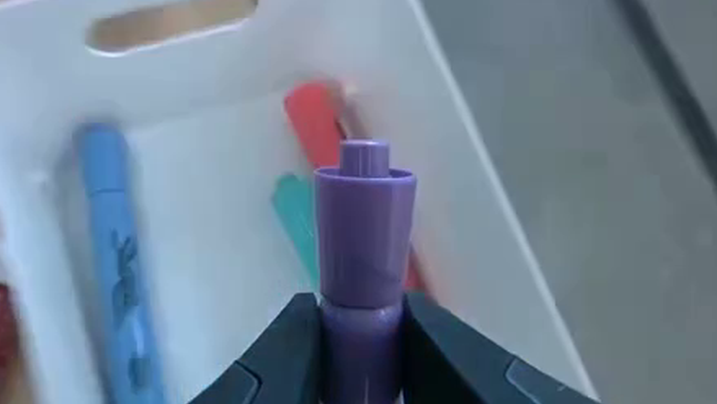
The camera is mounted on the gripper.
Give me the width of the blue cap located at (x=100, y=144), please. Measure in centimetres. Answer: about 1.6 centimetres
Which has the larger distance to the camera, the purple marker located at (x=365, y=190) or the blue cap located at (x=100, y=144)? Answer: the blue cap
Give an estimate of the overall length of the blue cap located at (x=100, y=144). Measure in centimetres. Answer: about 2.4 centimetres
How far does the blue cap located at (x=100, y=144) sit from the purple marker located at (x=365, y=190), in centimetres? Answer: about 13.8 centimetres
